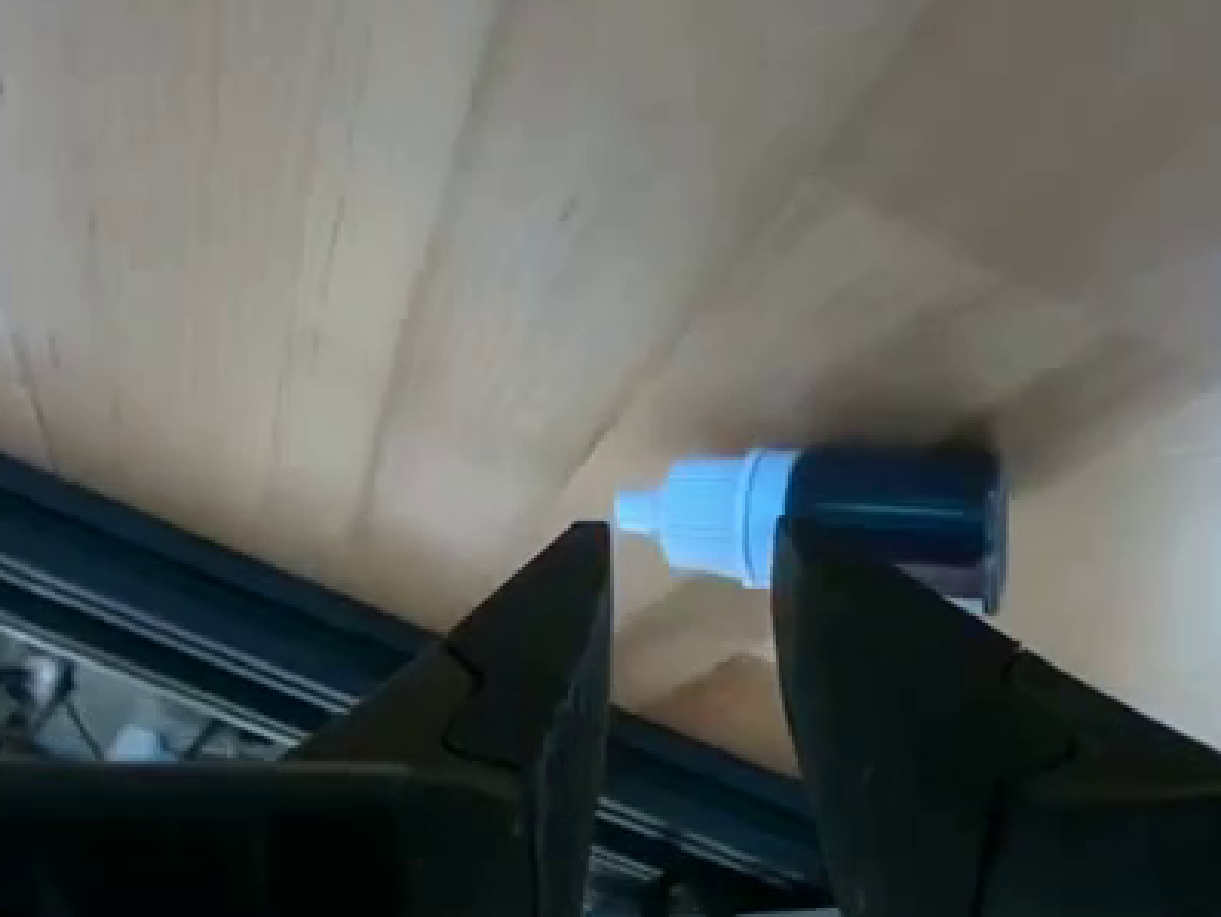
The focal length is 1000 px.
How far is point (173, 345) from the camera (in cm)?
15.1
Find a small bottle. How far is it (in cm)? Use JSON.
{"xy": [909, 504], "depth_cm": 10.8}
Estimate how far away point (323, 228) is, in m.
0.118
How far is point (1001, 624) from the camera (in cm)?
14.6
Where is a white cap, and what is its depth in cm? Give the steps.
Position in the image: (710, 513)
Endpoints: (685, 569), (709, 458)
Size in the image = √((709 - 685)² + (569 - 458)²) = 114 px
Actual size ≈ 1.4 cm
Depth = focal length · actual size / size in the image = 1000 · 1.4 / 114 = 12.3 cm
